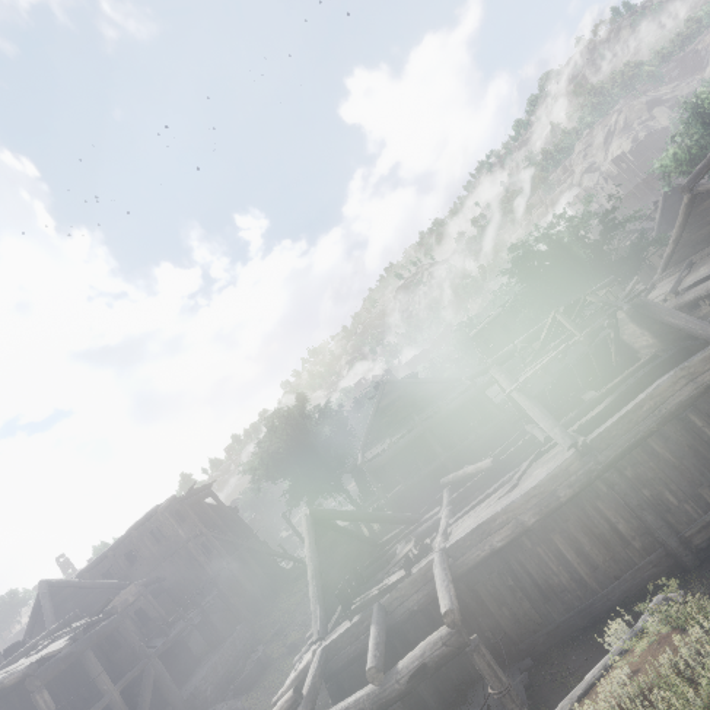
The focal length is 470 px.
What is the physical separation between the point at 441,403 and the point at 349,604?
17.6 m

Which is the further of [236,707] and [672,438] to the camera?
[236,707]

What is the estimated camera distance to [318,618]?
14207 mm

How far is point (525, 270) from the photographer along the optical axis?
33.8m

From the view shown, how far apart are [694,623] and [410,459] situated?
86.7 feet

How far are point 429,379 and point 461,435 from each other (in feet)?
14.1

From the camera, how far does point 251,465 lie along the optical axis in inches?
1575

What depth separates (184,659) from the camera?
2494cm

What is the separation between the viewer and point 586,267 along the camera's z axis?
30.7m

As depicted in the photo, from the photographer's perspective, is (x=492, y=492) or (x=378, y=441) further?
(x=378, y=441)

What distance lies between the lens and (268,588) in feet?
109

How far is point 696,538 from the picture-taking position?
35.9ft

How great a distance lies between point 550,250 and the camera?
33.4m

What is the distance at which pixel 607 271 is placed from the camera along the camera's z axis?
3255 centimetres

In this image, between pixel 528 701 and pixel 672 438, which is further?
pixel 672 438

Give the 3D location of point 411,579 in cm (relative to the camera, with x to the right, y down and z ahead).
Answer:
(155, 614, 1263)

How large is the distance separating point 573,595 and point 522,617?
1.39m

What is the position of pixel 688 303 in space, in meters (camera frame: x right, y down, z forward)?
(13.89, -2.08, 19.28)

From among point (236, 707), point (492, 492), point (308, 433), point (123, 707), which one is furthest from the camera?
point (308, 433)

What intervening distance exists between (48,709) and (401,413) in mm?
22746

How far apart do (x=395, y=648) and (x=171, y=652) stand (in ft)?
52.1

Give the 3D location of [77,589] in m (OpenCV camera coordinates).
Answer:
(-15.39, 13.10, 25.97)

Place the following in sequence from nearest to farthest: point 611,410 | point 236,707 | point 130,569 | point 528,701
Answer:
1. point 528,701
2. point 611,410
3. point 236,707
4. point 130,569
